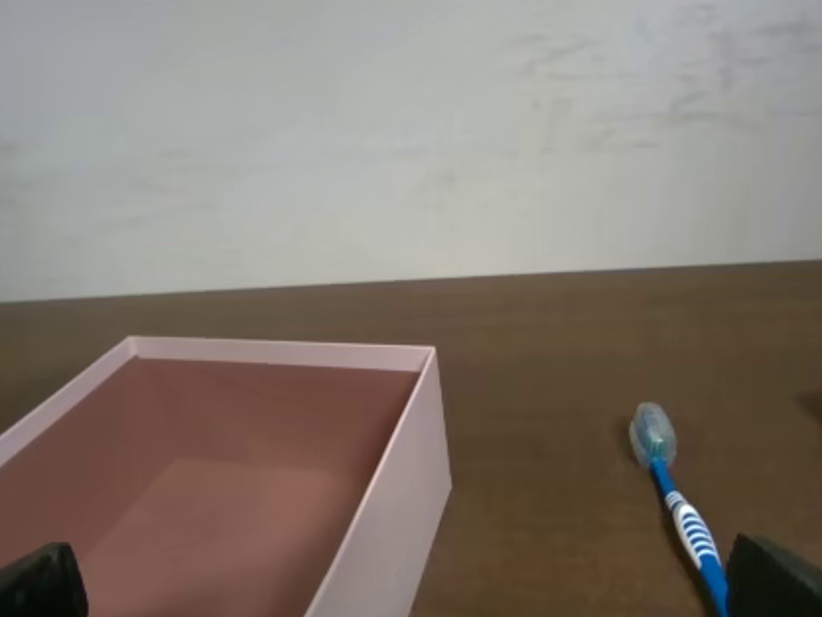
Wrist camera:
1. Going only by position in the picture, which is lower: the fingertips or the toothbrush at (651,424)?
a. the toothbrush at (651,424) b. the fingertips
b. the fingertips
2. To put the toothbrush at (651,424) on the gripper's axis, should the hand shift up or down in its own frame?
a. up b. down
b. down
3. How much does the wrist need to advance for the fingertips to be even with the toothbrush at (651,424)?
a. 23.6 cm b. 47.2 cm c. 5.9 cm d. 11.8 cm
a. 23.6 cm
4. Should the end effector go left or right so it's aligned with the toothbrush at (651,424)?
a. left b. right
b. right
